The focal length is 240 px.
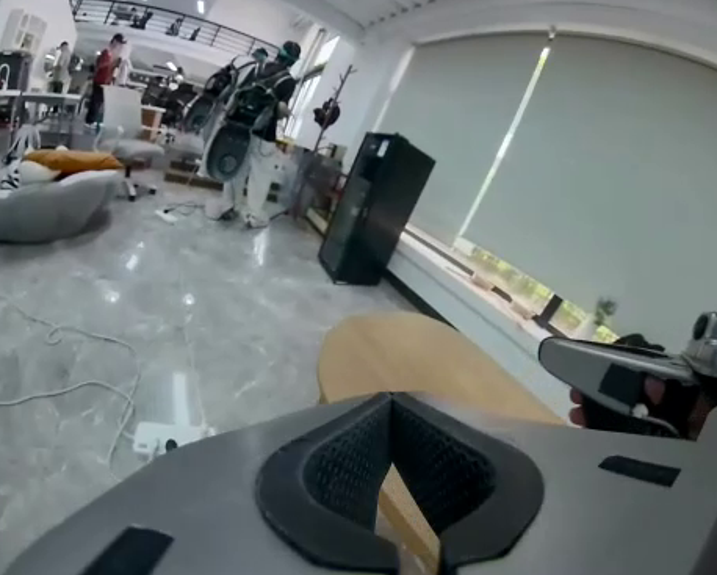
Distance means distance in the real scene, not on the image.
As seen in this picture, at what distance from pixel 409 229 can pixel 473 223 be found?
686 millimetres

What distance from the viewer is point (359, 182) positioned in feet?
4.83

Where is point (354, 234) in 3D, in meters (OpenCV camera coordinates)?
(-0.028, -0.343, 1.497)

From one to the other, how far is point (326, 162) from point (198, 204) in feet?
4.62

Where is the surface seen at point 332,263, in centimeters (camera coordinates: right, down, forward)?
(-18.3, -16.5, 166.2)

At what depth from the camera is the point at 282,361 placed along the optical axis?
911 millimetres

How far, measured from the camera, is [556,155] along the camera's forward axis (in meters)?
1.06

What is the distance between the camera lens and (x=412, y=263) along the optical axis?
5.845ft

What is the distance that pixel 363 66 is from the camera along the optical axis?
2.44m

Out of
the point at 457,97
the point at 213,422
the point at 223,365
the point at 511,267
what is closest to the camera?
the point at 213,422

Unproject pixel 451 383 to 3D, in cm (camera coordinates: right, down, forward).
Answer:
(18.8, 19.9, 44.4)

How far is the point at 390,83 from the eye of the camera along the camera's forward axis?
2235 mm

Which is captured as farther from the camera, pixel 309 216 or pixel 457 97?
pixel 309 216

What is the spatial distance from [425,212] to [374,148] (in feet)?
2.62

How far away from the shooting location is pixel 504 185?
53.87 inches

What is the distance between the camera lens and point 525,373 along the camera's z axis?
43.31 inches

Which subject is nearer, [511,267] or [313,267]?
[511,267]

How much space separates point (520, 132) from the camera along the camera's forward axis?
48.49 inches

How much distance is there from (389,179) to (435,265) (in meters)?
0.68

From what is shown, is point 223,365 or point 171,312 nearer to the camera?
point 223,365

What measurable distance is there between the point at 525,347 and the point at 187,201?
285.0 centimetres

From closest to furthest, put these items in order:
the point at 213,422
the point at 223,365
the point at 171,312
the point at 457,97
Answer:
the point at 213,422 < the point at 223,365 < the point at 171,312 < the point at 457,97

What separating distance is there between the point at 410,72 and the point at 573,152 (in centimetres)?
209.2
